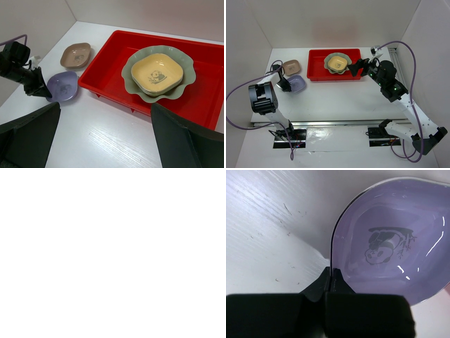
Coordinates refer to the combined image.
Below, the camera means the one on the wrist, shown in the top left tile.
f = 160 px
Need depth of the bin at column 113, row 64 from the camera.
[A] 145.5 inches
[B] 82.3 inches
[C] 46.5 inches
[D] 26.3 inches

D

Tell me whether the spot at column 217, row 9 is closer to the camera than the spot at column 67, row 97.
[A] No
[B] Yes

B

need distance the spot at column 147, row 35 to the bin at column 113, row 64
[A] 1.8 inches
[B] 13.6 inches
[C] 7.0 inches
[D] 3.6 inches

C

